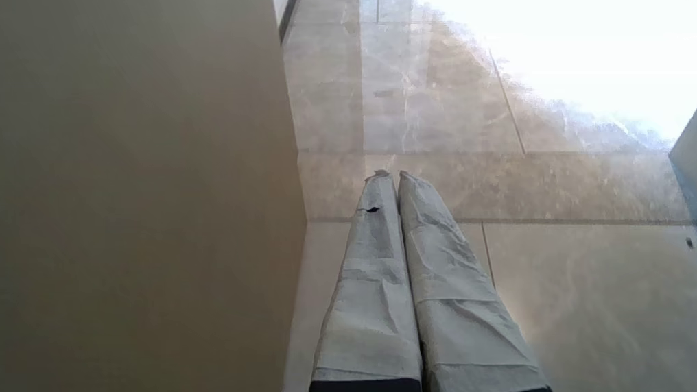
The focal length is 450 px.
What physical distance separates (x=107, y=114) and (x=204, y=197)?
0.528ft

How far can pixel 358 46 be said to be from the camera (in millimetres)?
1626

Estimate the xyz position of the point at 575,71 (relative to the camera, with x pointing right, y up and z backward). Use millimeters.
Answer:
(737, 404, -1448)

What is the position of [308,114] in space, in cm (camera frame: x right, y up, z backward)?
(-11.7, 24.0, -133.3)

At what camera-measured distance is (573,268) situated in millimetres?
896

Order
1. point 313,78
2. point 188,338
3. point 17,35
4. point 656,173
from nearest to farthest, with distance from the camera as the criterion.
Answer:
point 17,35, point 188,338, point 656,173, point 313,78

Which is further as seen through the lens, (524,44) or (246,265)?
(524,44)

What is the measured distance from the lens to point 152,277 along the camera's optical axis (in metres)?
0.329

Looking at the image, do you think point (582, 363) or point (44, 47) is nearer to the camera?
point (44, 47)

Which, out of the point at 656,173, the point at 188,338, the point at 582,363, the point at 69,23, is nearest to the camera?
the point at 69,23

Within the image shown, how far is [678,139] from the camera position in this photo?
109.8 centimetres

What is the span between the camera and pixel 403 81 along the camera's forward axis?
1.448 meters

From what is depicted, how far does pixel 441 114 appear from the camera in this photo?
130.6cm

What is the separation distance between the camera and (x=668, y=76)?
4.608ft

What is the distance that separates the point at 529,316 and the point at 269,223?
0.514 meters

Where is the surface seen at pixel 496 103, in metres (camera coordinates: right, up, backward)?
(0.441, 0.274, -1.336)

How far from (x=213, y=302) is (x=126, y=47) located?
0.255 m

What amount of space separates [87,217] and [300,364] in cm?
59.3

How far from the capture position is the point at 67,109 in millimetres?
243

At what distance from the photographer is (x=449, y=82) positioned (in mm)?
1430

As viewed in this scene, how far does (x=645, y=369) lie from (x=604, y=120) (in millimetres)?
751

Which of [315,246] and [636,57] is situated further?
[636,57]

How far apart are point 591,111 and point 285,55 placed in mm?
1010
